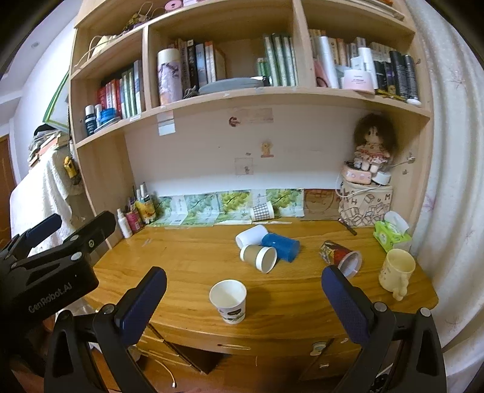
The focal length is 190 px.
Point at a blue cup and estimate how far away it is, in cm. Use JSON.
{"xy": [281, 245], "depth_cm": 50.6}
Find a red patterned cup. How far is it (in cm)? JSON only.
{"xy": [340, 254], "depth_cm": 41.4}
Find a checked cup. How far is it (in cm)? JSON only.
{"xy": [262, 211], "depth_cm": 70.9}
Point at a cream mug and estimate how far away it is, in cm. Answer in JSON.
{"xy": [396, 270], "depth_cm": 31.5}
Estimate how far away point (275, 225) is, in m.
0.696
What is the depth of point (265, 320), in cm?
35.8
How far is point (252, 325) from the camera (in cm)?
35.2
